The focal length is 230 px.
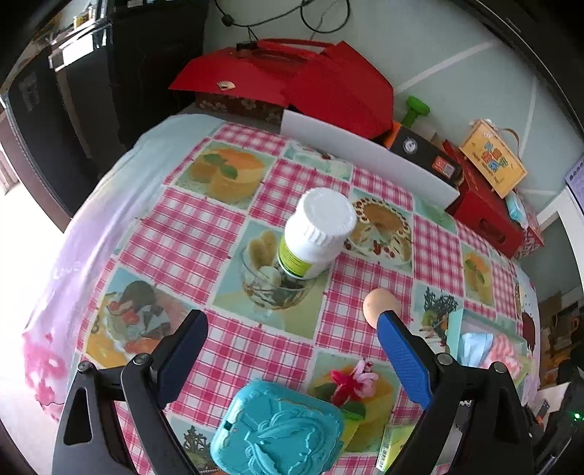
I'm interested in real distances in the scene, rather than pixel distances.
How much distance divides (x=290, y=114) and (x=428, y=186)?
1.035 ft

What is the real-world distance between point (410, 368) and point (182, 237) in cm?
25.5

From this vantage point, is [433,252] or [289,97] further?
[289,97]

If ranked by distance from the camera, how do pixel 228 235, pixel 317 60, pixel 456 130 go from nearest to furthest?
pixel 228 235 < pixel 317 60 < pixel 456 130

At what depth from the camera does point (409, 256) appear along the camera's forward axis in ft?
0.996

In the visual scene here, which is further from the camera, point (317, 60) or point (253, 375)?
point (317, 60)

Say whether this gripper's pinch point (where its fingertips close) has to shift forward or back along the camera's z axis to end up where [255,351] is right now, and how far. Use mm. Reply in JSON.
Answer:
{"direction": "forward", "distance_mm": 80}

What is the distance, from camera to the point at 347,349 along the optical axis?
227 mm

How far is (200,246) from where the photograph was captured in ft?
0.808

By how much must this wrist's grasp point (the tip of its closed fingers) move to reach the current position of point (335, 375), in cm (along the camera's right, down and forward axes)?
(4.4, 8.7, 6.4)

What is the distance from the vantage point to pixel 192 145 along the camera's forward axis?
31.5 centimetres

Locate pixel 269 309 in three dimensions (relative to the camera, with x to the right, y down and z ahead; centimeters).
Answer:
(-2.3, 6.2, 23.4)

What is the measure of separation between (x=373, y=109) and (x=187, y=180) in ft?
1.139

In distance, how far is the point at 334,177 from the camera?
34.0 centimetres

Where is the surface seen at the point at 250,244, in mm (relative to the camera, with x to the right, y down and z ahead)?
(-47, -9, 263)

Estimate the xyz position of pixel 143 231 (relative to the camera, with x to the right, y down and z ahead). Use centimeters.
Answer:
(-18.1, -2.4, 23.3)

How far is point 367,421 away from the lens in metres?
0.190

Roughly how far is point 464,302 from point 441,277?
0.071 metres

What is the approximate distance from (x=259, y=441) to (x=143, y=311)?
174 millimetres

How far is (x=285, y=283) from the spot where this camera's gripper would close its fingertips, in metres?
0.122

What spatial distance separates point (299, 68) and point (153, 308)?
1.809 ft

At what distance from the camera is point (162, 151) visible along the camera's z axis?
11.72 inches

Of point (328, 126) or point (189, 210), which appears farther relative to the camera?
point (328, 126)

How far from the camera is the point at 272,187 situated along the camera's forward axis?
0.306 metres

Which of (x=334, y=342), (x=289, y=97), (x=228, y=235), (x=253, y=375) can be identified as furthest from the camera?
(x=289, y=97)

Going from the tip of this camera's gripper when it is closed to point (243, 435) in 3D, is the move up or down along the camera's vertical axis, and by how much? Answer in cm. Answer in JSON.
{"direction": "down", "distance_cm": 8.3}

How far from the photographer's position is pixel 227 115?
513mm
